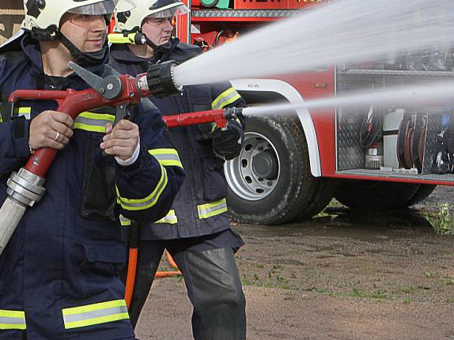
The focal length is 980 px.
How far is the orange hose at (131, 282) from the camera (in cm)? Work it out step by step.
Endpoints: (134, 248), (128, 307)
Real span ~ 26.8 cm
Span in pixels = sqrt((134 - 128)**2 + (307 - 248)**2) = 59 px
Depth = focal length * real span / span in pixels = 980 * 26.8 / 59 = 445.2 cm
